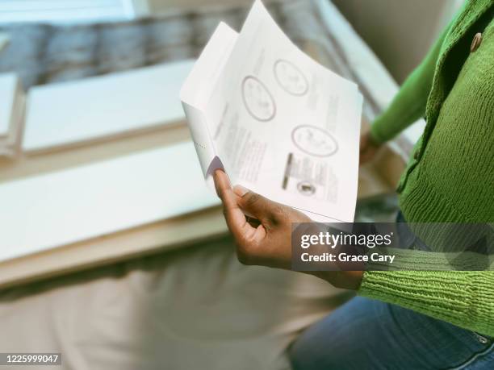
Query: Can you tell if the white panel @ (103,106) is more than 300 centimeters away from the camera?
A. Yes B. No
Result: B
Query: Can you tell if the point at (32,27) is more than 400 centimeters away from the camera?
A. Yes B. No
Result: B
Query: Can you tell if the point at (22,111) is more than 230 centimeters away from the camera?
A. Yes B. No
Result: B
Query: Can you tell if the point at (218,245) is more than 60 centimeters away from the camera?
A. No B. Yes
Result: B
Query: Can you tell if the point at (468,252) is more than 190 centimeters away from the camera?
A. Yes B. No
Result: B
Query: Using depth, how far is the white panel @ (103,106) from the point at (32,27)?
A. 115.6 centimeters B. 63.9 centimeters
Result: B
